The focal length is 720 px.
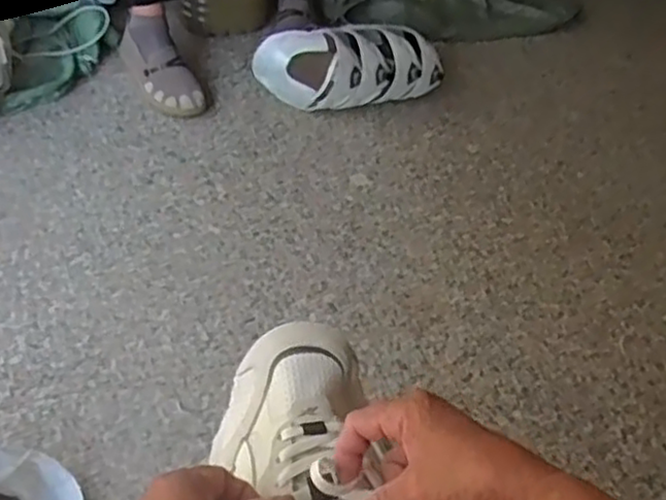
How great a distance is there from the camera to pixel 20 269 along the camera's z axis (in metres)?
1.073

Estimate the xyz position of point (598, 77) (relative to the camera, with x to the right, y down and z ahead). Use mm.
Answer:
(615, -399, 1671)

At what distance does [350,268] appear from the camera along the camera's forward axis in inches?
45.40

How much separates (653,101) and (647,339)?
2.248ft

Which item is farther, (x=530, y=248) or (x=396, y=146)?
(x=396, y=146)

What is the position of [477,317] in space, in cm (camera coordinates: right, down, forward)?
(22.5, 10.4, 111.8)

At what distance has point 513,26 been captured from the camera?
1.769 meters

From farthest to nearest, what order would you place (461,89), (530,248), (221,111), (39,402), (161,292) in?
(461,89), (221,111), (530,248), (161,292), (39,402)

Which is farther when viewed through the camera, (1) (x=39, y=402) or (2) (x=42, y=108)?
(2) (x=42, y=108)

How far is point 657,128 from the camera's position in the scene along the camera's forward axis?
1524mm

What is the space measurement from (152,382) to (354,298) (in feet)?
1.086

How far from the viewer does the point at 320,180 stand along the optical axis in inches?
50.96

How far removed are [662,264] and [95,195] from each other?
3.218ft

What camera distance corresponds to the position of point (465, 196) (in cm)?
132.0

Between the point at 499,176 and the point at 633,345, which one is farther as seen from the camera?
the point at 499,176

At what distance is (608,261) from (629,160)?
0.289 meters

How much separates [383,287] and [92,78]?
72.5 cm

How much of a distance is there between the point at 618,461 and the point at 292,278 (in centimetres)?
53.4

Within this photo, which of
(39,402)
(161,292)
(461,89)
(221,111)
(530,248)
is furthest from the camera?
(461,89)

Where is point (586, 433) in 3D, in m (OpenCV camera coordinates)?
(0.356, 0.258, 1.014)

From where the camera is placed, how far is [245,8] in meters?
1.561

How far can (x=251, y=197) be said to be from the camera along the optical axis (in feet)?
4.060

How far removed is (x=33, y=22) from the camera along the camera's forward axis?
145.5 cm
